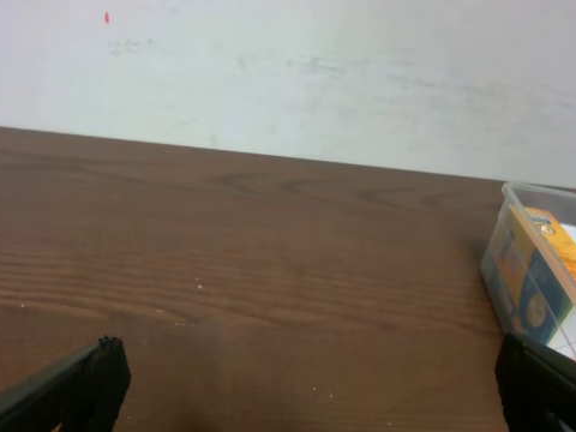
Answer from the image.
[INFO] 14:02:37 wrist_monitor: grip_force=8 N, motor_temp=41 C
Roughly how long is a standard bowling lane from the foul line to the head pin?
It is about 18.3 metres, or 60 feet.

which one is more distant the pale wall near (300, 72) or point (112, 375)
the pale wall near (300, 72)

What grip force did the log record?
The log recorded a grip force of 8 N.

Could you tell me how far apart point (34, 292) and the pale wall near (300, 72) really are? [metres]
0.412 m

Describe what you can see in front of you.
I see a mostly bare dark brown wooden surface against a whitish wall, with a clear plastic container holding colourful items at the right and two black gripper fingers at the bottom corners.

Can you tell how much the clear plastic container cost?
No, I can't tell its price.

